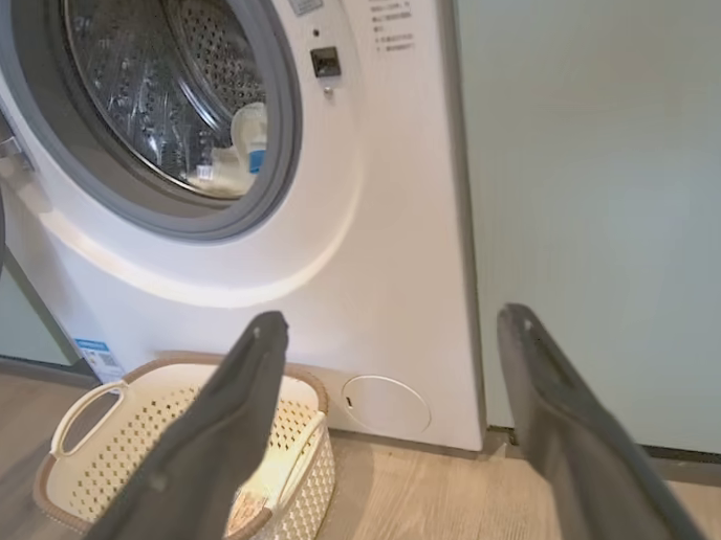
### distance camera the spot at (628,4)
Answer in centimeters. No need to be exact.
29

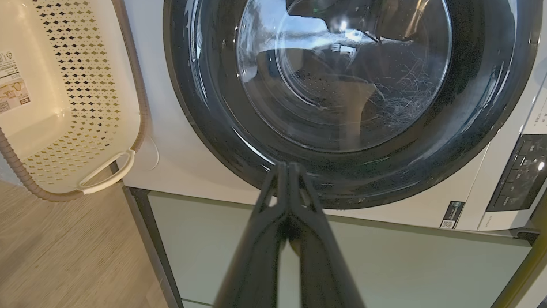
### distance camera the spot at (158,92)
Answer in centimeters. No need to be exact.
49

